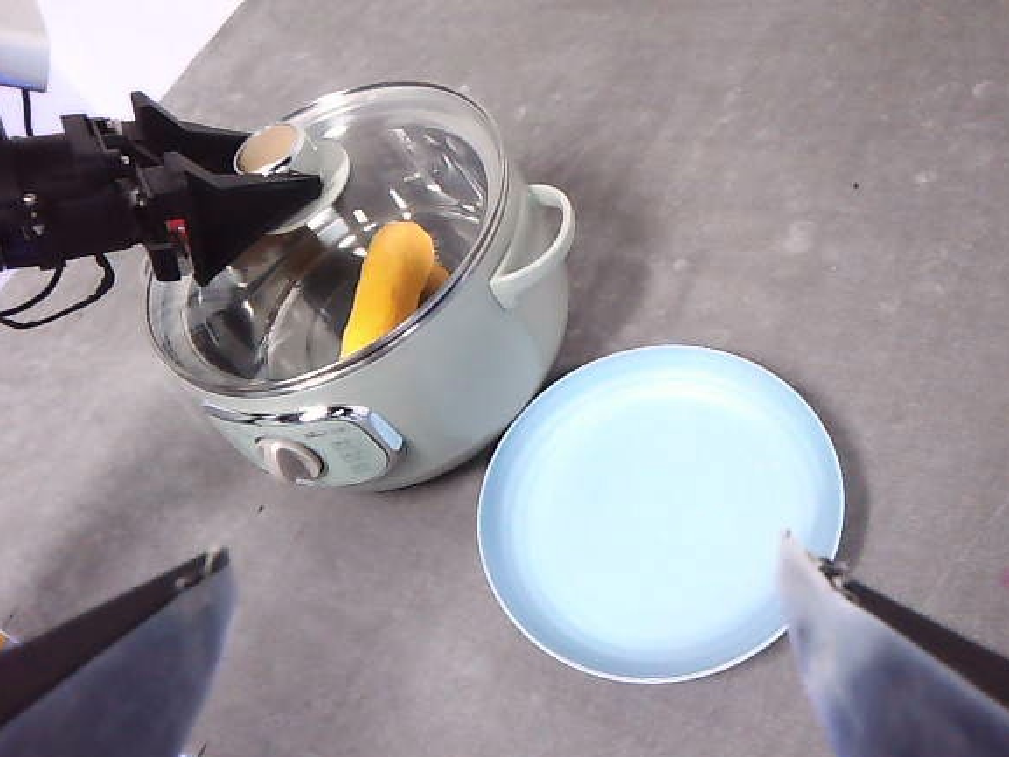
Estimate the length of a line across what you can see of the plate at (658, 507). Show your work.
True size ≈ 19.7 cm
Edge pixels: (556, 658), (761, 366)
Size in the image = sqrt((761 - 556)^2 + (658 - 366)^2) = 357 px
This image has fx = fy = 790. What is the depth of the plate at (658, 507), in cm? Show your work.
Depth = focal length * true size / size in the image = 790 * 19.7 / 357 = 43.6 cm
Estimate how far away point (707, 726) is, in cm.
38.4
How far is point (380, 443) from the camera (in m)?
0.44
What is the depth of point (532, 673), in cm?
42.7
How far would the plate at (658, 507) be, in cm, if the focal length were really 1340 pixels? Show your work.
Depth = focal length * true size / size in the image = 1340 * 19.7 / 357 = 73.9 cm
